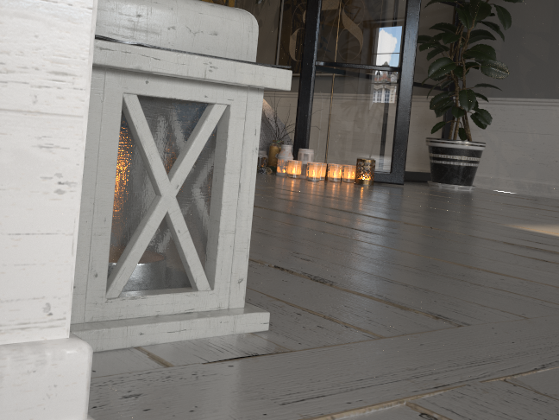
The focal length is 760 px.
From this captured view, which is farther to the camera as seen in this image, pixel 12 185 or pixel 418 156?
pixel 418 156

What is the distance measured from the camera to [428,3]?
4640mm

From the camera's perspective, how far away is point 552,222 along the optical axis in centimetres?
294

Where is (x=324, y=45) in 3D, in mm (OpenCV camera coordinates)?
(260, -942, 4329)

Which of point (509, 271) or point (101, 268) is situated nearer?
point (101, 268)

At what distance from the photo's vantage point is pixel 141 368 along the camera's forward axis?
768mm

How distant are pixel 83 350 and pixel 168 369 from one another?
8.0 inches

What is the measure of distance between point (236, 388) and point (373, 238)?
1257 millimetres

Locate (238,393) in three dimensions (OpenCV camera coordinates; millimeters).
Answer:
(-38, 168, 718)

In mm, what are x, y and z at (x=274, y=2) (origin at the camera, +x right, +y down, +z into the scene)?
(-41, -1860, 6727)

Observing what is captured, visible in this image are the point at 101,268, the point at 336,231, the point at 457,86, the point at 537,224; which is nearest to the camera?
the point at 101,268

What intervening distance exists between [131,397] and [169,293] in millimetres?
214

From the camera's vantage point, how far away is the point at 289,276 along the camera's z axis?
1.33 m

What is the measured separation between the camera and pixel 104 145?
0.80 m

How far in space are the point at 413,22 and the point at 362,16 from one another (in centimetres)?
29

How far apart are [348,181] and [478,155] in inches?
35.2

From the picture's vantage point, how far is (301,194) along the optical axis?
318 cm

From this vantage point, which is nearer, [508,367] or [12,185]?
[12,185]

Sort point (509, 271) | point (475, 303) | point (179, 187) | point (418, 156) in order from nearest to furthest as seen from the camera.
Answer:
point (179, 187), point (475, 303), point (509, 271), point (418, 156)

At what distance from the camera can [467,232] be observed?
7.46 ft

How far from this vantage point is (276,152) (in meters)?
4.52

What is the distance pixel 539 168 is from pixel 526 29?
34.6 inches

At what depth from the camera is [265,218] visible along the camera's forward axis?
2.18 metres
